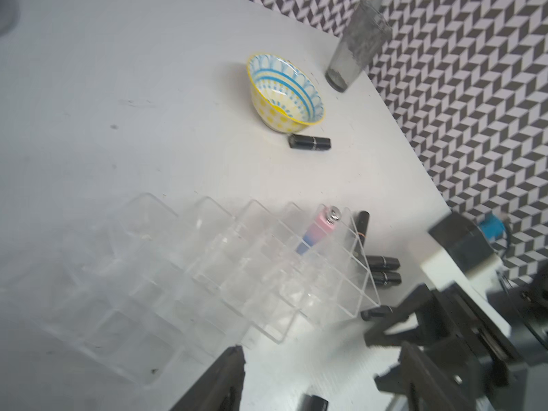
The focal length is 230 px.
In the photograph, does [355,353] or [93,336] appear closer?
[93,336]

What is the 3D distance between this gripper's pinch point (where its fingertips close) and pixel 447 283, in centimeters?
12.4

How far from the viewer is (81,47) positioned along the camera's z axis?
0.305 metres

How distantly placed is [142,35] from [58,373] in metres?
0.362

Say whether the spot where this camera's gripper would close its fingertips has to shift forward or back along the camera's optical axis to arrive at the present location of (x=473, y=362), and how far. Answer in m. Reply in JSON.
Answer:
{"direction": "forward", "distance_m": 0.040}

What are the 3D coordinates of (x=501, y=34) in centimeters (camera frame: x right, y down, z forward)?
(49.3, -35.4, 44.7)

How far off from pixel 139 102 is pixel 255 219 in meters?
0.180

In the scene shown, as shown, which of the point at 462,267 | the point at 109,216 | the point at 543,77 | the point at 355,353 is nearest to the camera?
the point at 462,267

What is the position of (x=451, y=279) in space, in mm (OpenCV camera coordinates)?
(129, 50, 146)

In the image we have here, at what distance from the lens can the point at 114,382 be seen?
0.584 feet

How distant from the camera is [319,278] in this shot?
11.16 inches

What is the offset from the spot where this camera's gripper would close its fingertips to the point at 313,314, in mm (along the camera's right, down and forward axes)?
(31, 63, 167)

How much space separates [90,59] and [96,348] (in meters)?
0.281

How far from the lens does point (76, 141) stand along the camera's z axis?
9.93 inches

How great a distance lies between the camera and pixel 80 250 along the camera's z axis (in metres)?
0.211

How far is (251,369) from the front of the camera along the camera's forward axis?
0.210m

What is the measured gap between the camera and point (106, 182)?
244 millimetres

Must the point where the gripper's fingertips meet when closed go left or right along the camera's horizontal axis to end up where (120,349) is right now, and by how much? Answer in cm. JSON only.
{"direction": "left", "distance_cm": 12.9}

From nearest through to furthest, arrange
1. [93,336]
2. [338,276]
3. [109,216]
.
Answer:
[93,336] < [109,216] < [338,276]

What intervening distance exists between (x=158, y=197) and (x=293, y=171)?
0.595 feet

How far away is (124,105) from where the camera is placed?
11.48 inches

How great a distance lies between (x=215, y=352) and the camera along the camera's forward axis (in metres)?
0.207

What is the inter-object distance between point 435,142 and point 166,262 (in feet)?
2.253

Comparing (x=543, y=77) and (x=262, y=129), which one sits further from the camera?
(x=543, y=77)

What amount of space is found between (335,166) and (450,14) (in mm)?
488

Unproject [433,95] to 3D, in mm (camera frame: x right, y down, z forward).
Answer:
(427, -279, 570)

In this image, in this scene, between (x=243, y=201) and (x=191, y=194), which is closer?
(x=191, y=194)
